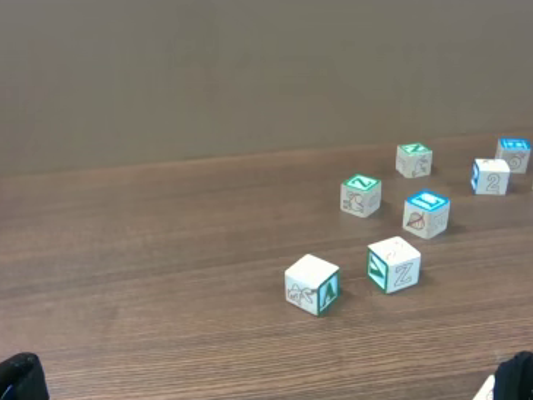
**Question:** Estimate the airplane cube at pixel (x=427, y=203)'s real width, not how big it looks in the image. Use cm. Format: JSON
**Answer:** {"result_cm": 3.8}

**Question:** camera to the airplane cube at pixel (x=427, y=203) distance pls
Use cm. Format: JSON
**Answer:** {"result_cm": 42.9}

